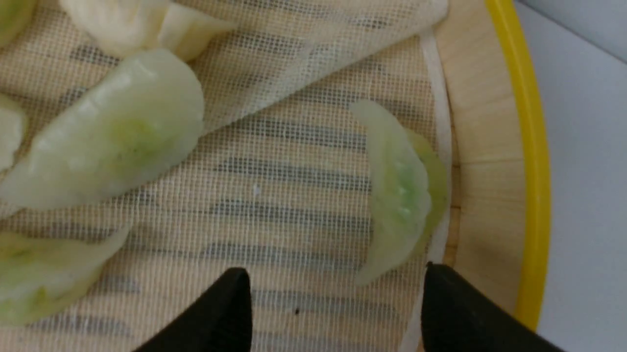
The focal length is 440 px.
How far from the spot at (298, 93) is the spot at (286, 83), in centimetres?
0.5 centimetres

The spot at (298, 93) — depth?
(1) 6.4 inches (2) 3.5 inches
(1)

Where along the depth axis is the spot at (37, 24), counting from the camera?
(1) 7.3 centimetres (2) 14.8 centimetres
(2)

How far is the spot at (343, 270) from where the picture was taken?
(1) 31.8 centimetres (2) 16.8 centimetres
(2)

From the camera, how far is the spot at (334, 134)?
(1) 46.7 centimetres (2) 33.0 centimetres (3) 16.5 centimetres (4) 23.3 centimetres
(3)

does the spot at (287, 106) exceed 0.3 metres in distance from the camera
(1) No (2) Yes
(1)

